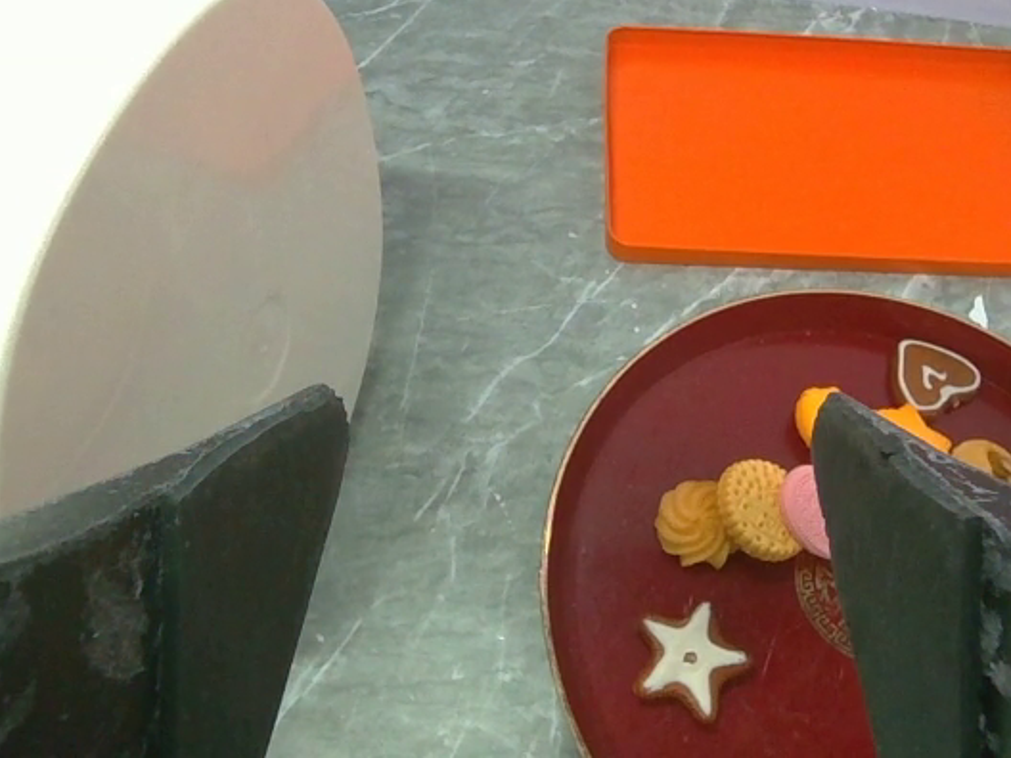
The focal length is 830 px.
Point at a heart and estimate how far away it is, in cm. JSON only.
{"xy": [937, 376], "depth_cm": 43.5}
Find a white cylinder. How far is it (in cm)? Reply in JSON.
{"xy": [90, 184], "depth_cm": 17.9}
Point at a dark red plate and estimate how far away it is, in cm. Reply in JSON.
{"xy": [688, 414], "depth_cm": 42.3}
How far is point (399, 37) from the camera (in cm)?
58.4
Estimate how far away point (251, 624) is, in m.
0.110
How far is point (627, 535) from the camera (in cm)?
38.3
